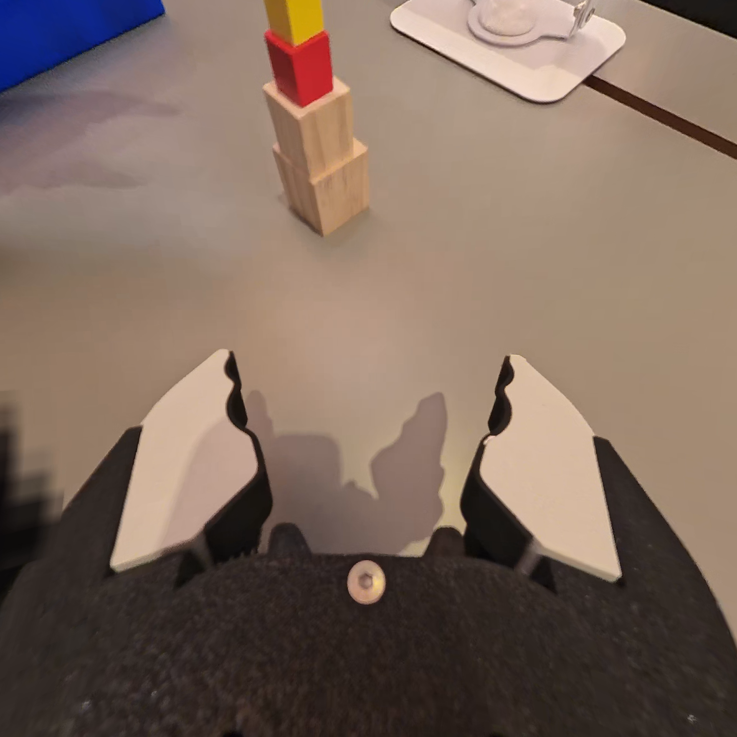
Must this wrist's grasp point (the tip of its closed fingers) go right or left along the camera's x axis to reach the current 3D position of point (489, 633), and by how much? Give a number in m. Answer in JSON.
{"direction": "right", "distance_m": 0.017}

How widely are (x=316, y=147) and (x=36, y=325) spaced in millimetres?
249

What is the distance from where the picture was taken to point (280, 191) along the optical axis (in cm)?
27.8

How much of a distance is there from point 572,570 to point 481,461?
25 millimetres

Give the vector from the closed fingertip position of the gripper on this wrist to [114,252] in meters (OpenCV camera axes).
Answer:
(-0.212, -0.088, 0.114)

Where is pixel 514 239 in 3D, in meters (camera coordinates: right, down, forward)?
(0.121, -0.107, 0.256)

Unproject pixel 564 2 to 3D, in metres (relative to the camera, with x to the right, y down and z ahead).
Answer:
(0.226, -0.423, 0.358)

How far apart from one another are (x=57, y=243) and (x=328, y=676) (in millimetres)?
370

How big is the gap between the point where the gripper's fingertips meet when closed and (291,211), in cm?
19.2

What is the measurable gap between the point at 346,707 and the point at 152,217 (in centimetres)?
34.4

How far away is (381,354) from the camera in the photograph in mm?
225

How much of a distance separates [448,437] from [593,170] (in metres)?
0.280

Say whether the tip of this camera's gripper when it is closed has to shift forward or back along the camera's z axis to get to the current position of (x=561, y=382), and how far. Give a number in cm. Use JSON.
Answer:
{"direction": "forward", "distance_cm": 7.2}

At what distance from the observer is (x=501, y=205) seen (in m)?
0.268

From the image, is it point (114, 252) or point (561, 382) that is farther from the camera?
point (114, 252)

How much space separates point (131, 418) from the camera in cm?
21.2

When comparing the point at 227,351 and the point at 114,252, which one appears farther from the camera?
the point at 114,252

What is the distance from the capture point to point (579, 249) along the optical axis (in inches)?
9.91

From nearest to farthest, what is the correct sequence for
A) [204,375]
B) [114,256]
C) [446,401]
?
[204,375] → [446,401] → [114,256]

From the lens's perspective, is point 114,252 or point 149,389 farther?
point 114,252

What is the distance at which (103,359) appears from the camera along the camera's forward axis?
22.7 cm

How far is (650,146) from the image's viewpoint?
28.7 cm

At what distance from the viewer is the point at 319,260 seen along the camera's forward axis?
9.96 inches

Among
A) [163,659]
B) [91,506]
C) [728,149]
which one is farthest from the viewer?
[728,149]

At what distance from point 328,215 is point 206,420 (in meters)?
0.211

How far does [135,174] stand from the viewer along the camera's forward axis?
11.28 inches

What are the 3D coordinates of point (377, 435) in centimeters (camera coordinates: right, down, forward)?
(0.6, 4.4, 20.6)
